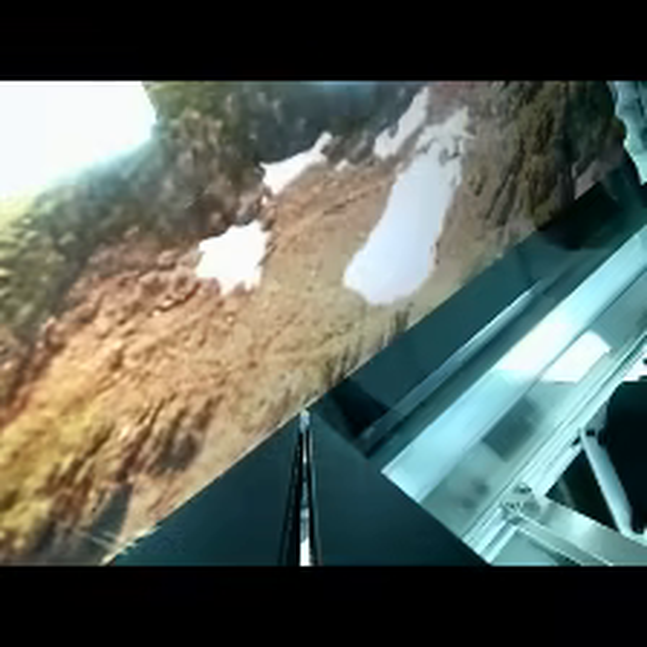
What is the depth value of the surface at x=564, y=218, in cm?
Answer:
~69.6 centimeters
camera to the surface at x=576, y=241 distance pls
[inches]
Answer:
~27.7 inches
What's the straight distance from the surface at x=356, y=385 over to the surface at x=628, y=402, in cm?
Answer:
~28.6 centimeters
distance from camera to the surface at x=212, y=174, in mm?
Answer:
~460 millimeters
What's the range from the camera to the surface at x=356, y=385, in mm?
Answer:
~523 millimeters
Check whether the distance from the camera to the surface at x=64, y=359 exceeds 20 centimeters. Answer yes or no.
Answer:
yes
